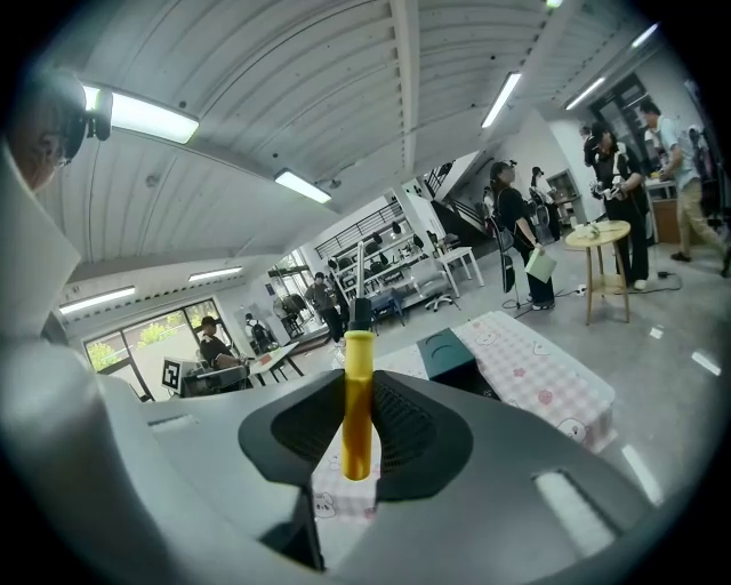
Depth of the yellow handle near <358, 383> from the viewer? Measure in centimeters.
9.9
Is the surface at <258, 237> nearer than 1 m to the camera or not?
No.
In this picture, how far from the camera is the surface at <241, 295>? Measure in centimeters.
454.3
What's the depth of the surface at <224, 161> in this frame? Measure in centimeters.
109.2
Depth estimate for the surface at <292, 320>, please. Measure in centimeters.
510.2
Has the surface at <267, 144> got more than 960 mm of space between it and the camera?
Yes.
